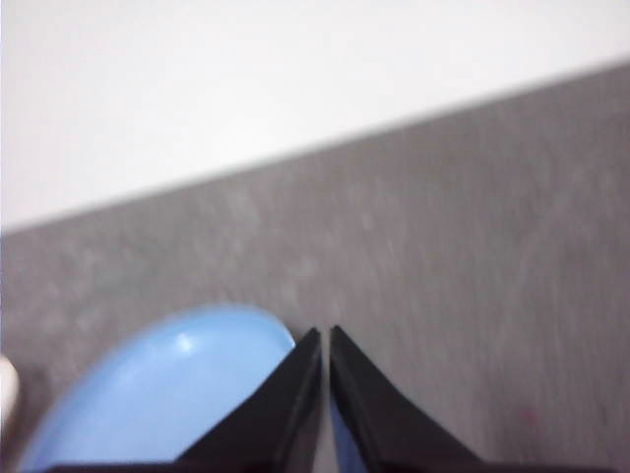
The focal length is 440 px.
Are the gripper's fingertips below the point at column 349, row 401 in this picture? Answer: no
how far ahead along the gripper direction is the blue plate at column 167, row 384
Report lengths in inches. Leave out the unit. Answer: 7.2
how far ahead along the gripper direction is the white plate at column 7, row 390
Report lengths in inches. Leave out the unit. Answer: 8.2
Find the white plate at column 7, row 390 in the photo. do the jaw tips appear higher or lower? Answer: higher
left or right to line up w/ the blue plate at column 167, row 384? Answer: left
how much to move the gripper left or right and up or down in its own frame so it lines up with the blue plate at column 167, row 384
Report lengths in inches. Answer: left by 4.9, down by 6.6
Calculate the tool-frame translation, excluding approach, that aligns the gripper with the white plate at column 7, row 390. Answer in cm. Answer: left by 27.5, down by 19.4
